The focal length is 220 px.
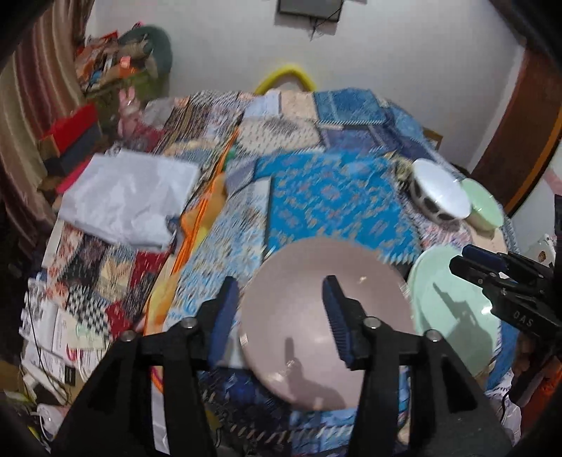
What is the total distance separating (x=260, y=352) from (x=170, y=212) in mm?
439

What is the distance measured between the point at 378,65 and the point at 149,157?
1600mm

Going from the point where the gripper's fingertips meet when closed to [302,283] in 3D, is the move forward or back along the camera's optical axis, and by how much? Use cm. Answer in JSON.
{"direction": "forward", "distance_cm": 6.8}

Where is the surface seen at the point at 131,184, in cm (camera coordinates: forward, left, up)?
(48.7, 42.0, 12.1)

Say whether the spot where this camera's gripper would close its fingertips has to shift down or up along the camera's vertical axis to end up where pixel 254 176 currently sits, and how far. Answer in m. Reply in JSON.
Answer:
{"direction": "up", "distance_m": 0.119}

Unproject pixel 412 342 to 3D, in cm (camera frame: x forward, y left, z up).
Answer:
(6.5, -5.2, -4.6)

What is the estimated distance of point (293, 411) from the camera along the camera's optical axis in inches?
5.84

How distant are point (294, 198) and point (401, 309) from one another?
0.207 metres

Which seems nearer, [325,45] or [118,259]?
[118,259]

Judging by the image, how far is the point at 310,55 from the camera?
1140mm

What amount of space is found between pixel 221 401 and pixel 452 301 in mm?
301

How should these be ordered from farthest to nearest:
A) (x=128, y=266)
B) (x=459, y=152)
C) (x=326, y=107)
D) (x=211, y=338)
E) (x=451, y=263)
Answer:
(x=459, y=152) → (x=326, y=107) → (x=128, y=266) → (x=451, y=263) → (x=211, y=338)

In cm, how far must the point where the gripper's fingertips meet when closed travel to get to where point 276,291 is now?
5.7

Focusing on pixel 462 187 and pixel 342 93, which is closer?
pixel 462 187

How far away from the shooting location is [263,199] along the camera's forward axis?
0.301 meters

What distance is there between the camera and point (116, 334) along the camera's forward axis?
0.911 ft

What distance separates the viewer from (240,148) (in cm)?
54.3

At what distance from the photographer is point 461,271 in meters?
0.143

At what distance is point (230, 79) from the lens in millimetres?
1282

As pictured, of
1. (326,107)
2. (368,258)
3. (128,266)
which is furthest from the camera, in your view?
(326,107)

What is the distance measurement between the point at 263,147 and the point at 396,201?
37.3cm

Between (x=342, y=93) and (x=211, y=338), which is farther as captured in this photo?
(x=342, y=93)

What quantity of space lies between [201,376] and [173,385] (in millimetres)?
165

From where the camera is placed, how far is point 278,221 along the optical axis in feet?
0.915

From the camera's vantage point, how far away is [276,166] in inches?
14.11

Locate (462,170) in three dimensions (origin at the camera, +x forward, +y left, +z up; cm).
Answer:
(178.7, -208.5, 66.1)

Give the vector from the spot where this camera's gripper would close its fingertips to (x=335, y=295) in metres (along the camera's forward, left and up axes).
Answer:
(-0.034, -0.025, 0.003)
